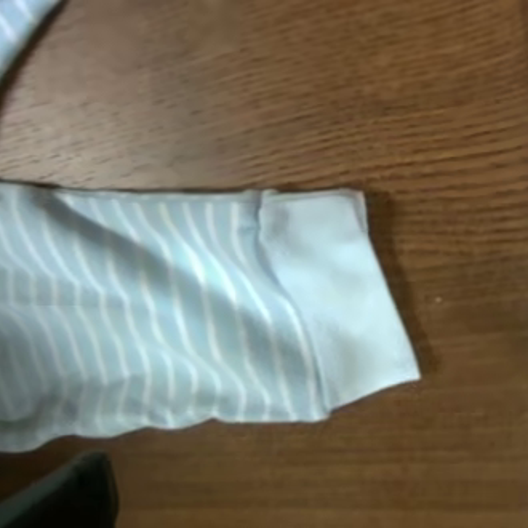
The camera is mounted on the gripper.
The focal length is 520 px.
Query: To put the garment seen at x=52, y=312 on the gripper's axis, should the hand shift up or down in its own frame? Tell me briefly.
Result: You'd move down.
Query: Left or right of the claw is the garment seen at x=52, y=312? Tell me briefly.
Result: I'm going with left.
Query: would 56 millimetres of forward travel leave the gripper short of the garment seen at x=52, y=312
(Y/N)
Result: Y
